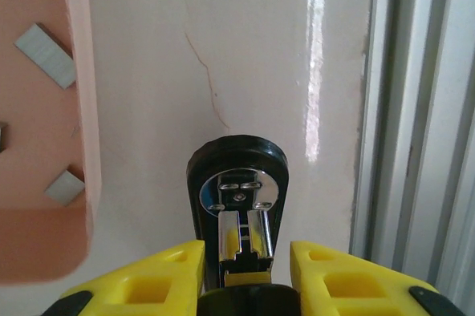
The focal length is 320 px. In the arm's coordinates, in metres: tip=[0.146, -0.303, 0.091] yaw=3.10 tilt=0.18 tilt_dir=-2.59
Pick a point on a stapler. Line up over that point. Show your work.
Stapler: at (238, 167)
Where the gripper would land: (250, 255)
Gap right in the image ≈ -0.002 m
Gap up in the image ≈ 0.024 m
Image right, in the arm's axes = (cos(yaw), sin(yaw)) = (cos(3.10), sin(3.10)) = (-0.999, 0.042)
Image up, in the arm's axes = (-sin(yaw), cos(yaw)) = (-0.042, -0.999)
Move = gap right × image right + gap up × image up = -0.002 × (-0.999, 0.042) + 0.024 × (-0.042, -0.999) = (0.001, -0.024) m
New position = tip + move = (0.146, -0.303) + (0.001, -0.024) = (0.147, -0.327) m
Distance to move = √(0.001² + (-0.024)²) = 0.024 m
Lined up already (within 0.02 m)? 0.024 ≥ 0.02, so no
